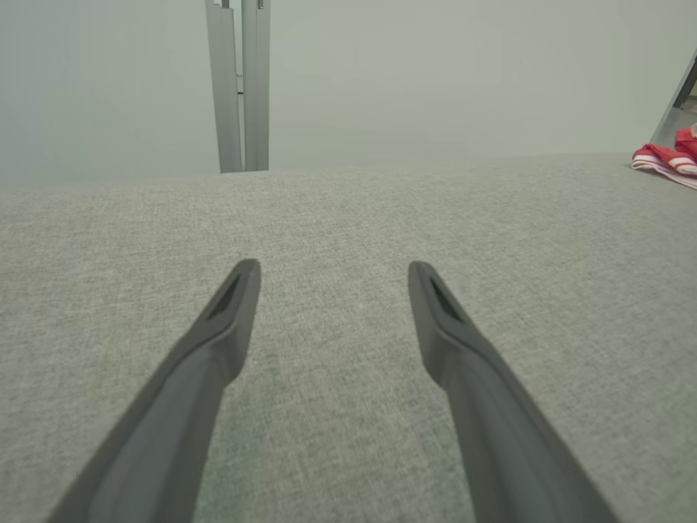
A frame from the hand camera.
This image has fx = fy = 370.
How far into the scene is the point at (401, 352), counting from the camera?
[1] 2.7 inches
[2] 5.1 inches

[2]

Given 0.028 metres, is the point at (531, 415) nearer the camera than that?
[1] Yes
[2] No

[2]

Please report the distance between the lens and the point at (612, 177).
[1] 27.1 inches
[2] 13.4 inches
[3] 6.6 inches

[2]

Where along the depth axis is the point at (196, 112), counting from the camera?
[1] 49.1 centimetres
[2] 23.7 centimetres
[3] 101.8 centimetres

[1]

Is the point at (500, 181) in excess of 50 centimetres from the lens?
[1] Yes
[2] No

[2]

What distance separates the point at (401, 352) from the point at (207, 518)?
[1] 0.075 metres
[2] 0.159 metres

[1]

